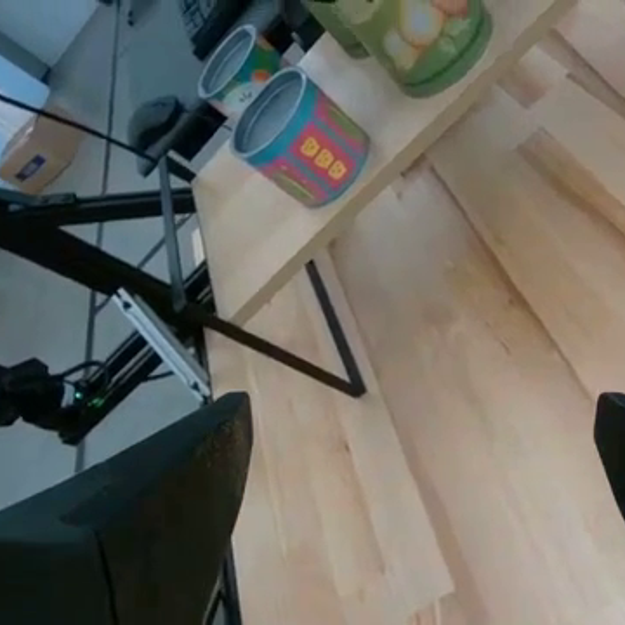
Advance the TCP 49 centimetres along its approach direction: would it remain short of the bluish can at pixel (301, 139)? No
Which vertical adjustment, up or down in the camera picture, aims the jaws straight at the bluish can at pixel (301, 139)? Up
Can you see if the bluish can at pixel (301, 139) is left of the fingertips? Yes
